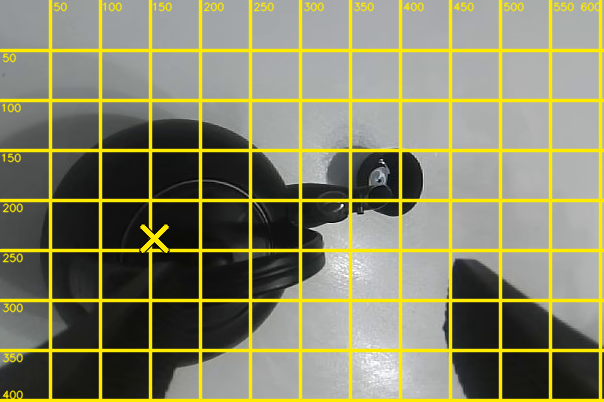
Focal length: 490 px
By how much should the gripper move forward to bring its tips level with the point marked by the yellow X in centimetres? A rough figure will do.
about 9 cm

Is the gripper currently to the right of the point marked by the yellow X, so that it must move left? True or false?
true

